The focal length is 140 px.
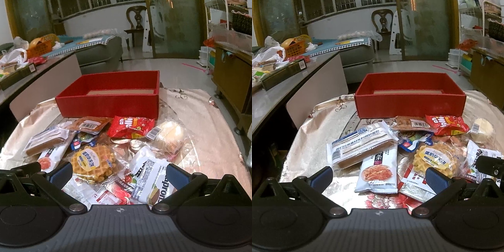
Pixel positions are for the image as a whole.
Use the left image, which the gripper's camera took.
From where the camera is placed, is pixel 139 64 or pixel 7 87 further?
pixel 139 64

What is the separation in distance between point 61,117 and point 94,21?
10.277 ft

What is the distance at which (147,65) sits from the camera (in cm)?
156.1

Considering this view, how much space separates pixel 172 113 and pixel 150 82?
161 millimetres

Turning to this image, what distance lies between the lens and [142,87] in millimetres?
492

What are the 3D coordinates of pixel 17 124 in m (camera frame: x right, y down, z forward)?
(-0.359, -0.007, 0.385)

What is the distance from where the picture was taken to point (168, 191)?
0.197m

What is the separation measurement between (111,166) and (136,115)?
158mm

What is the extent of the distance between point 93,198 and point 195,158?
7.95 inches

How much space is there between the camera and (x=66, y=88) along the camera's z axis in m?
0.422

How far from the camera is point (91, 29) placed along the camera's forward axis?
265.3cm

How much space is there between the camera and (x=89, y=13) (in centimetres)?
241.0

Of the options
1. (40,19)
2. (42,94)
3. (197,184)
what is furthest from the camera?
(40,19)

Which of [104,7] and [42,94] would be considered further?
[104,7]

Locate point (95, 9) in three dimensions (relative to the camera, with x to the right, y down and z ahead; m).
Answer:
(-0.624, -2.564, 2.336)

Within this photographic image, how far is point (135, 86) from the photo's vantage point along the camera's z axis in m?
0.497

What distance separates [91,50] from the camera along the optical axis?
87.5 cm
